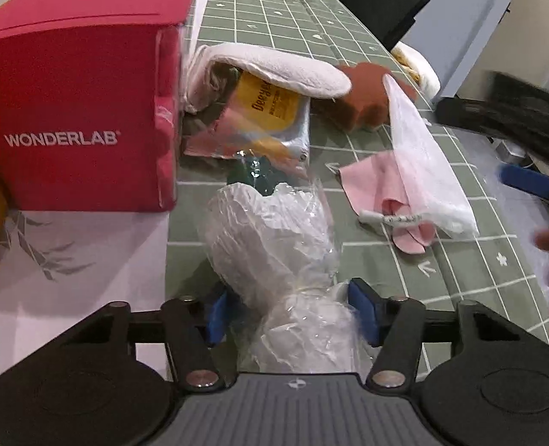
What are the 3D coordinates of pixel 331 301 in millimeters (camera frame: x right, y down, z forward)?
(21, 30, 116)

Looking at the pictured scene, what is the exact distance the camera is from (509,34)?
1.708 meters

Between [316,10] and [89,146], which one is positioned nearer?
[89,146]

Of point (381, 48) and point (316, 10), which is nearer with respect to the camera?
point (381, 48)

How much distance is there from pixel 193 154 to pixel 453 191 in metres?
0.207

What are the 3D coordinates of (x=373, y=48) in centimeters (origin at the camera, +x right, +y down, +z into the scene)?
(16.0, -28.8, 45.1)

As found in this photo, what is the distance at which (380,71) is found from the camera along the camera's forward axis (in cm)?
31.7

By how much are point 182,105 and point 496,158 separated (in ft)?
8.214

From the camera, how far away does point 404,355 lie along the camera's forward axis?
6.8 centimetres

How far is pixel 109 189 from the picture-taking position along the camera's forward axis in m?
0.164

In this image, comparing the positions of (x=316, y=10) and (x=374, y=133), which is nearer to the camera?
(x=374, y=133)

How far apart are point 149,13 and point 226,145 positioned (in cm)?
11.6

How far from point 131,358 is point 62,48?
116 mm

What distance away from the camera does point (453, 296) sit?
200 millimetres

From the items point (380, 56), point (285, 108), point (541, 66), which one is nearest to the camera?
point (285, 108)

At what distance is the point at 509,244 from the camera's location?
25.0 centimetres

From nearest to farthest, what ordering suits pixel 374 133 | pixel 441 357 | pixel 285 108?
pixel 441 357 < pixel 285 108 < pixel 374 133

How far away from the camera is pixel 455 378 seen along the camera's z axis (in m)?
0.054

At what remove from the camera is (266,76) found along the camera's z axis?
0.196 meters

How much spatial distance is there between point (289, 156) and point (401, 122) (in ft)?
0.349

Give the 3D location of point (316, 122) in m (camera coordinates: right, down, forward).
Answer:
(0.038, -0.092, 0.281)

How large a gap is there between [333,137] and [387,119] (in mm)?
84

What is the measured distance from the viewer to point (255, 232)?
0.392 ft
